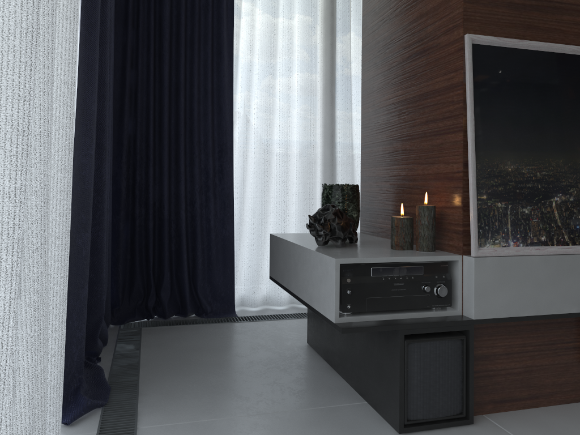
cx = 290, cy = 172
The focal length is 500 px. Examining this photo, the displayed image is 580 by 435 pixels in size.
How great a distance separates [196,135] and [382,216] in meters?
1.16

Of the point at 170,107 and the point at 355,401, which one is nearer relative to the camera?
the point at 355,401

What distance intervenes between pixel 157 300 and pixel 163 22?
1506 mm

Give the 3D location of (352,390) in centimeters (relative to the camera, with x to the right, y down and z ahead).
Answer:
(22, 77, 176)

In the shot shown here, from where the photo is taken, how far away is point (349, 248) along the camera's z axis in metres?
1.73

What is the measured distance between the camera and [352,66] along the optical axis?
3.16m

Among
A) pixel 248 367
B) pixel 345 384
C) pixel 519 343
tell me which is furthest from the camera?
pixel 248 367

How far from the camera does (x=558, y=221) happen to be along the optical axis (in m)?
1.64

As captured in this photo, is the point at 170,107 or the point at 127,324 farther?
the point at 170,107

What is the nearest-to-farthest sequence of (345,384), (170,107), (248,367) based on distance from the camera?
(345,384) → (248,367) → (170,107)

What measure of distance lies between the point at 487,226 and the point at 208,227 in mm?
1624

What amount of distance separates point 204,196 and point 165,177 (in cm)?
25

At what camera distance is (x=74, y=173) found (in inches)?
60.6

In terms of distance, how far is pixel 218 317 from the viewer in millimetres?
2705

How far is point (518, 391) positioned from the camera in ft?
5.32

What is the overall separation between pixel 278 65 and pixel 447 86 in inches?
59.6

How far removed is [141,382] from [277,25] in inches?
81.2

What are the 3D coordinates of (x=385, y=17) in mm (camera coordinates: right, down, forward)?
(407, -661, 2134)

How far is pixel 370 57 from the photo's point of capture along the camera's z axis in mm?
2275

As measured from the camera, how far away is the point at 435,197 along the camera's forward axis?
173cm

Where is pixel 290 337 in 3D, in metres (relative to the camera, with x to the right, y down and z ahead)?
(0.00, 0.78, 2.38)

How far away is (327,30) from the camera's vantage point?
10.2 ft

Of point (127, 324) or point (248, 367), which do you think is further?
point (127, 324)
